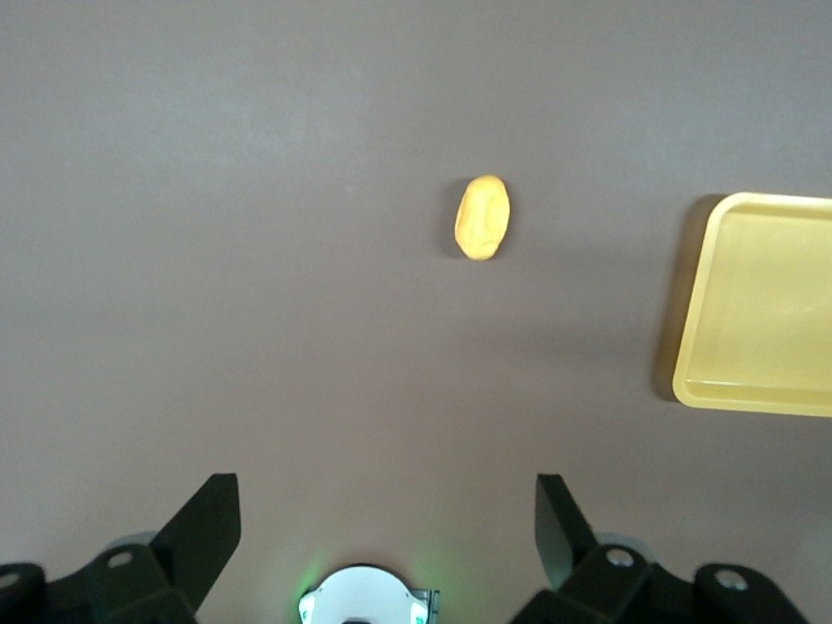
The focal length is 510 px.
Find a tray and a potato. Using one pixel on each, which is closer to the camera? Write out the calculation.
Tray: pixel (767, 306), depth ≈ 60.6 cm
Potato: pixel (481, 216), depth ≈ 54.4 cm
Compare the depths: 54.4 < 60.6
Closer to the camera: potato
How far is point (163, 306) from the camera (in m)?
0.626
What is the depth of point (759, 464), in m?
0.659
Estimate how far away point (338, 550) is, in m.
0.711
